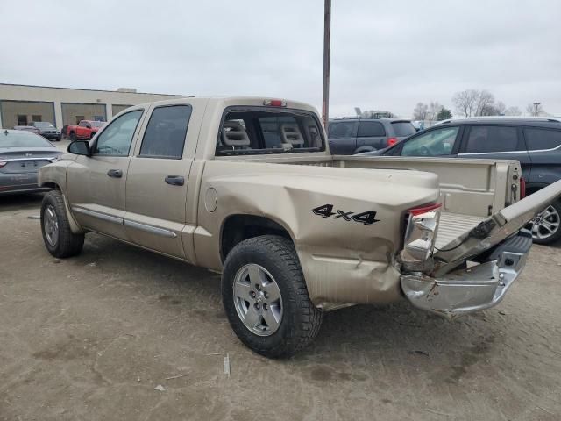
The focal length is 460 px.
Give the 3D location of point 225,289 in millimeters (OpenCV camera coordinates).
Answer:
(-395, 571, 3346)

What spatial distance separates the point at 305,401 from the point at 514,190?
2420 mm

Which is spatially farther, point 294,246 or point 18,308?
point 18,308

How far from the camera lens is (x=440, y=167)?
4.12 m

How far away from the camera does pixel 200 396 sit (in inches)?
109

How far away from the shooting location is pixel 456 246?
2654 mm

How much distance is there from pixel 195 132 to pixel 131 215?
1108 millimetres

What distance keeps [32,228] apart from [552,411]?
7055 mm

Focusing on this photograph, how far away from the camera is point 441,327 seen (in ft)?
12.3

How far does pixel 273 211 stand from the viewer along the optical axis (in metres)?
3.00

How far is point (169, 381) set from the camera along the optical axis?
9.54 ft

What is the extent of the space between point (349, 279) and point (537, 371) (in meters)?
1.51

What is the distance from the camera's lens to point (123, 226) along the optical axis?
4391 millimetres

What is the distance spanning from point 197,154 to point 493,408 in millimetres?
2650

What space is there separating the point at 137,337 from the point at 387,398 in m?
1.88

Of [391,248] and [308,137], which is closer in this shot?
[391,248]

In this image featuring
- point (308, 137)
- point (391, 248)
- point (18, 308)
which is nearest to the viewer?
point (391, 248)

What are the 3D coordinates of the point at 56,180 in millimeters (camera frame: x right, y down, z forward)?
(-2574, -348, 5340)

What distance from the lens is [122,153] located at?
450cm

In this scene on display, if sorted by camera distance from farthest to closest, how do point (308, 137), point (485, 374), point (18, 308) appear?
point (308, 137) > point (18, 308) > point (485, 374)

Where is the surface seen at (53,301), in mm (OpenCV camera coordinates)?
(-2041, 817, 4184)

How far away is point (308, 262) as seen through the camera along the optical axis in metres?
2.84

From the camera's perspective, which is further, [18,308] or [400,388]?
[18,308]
